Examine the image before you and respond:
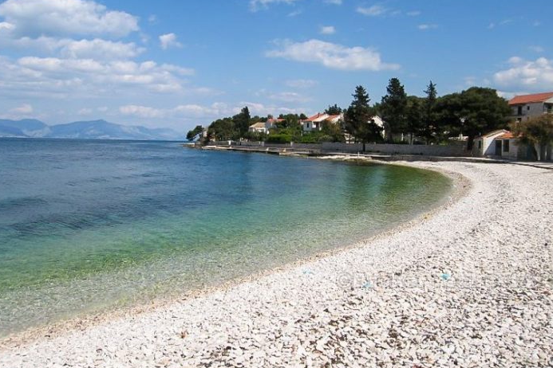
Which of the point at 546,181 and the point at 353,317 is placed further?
the point at 546,181

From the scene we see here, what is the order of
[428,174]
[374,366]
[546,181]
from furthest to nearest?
[428,174] > [546,181] > [374,366]

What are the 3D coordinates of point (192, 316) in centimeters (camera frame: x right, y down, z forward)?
(-187, 297, 865)

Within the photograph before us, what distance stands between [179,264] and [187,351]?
662 centimetres

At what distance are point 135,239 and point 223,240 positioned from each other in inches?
150

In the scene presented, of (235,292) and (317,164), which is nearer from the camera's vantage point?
(235,292)

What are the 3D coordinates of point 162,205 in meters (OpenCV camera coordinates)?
(-7.44, 1.38, 25.24)

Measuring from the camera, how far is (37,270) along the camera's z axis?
12582 millimetres

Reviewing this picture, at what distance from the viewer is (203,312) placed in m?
8.86

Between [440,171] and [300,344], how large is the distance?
44.8 meters

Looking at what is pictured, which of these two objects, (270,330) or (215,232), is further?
(215,232)

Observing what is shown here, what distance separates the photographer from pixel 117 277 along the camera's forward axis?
1200 cm

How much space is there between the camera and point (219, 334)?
7.42m

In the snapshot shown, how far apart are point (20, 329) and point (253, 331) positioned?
561 centimetres

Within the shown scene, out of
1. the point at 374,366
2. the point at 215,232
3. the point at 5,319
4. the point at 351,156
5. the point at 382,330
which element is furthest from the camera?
the point at 351,156

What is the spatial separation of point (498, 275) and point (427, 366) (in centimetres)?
528

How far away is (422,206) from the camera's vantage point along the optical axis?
23498 millimetres

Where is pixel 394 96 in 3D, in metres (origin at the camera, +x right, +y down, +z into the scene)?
(22.93, -16.95, 74.98)

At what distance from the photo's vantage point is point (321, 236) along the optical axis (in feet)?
55.4

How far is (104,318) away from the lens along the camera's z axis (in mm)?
9320

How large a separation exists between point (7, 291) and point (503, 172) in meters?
39.9

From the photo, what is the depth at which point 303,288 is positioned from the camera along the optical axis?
32.6 feet

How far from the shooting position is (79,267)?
12.9m
